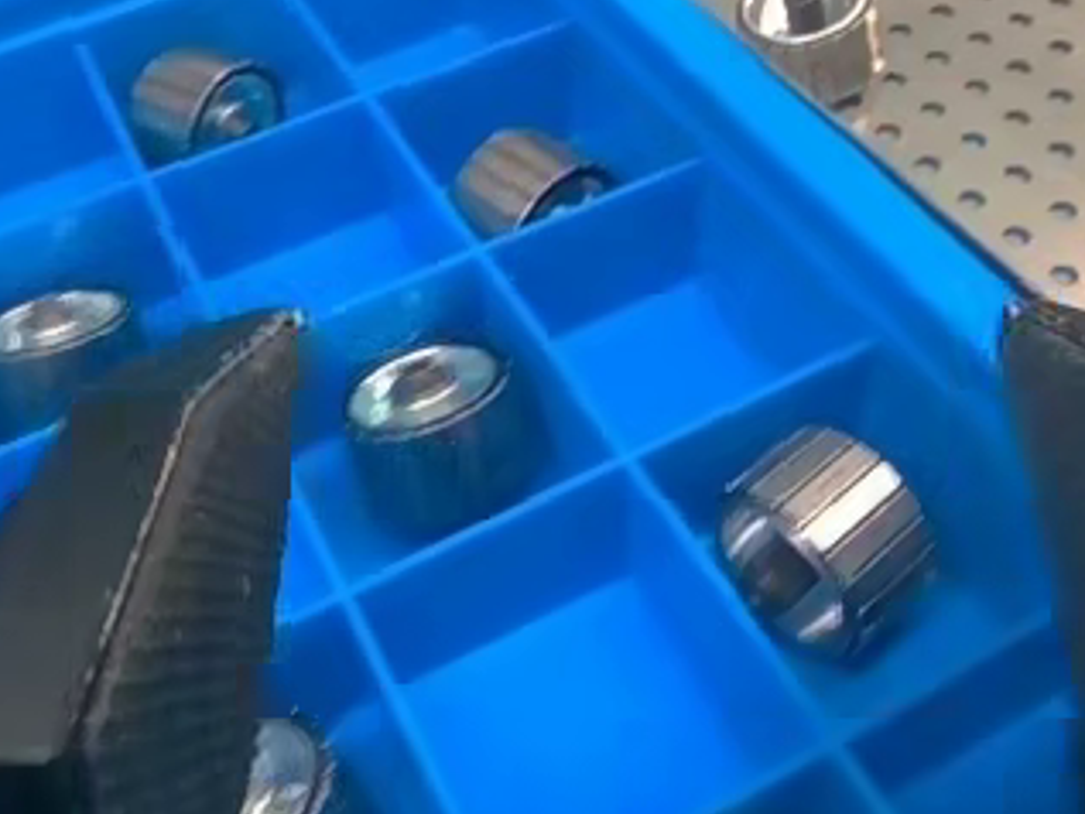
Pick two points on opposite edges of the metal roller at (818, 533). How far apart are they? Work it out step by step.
True size ≈ 3.1 cm
Opposite edges: (754, 469), (892, 607)
Size in the image = √((892 − 754)² + (607 − 469)²) = 195 px
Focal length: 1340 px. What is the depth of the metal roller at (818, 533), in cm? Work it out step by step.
Distance from the camera = focal length × true size / size in the image = 1340 × 3.1 / 195 = 21.3 cm
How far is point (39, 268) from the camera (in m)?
0.276
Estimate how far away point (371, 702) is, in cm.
21.5
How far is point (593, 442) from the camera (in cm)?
23.3
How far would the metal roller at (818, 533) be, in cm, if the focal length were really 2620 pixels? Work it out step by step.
Distance from the camera = focal length × true size / size in the image = 2620 × 3.1 / 195 = 41.7 cm
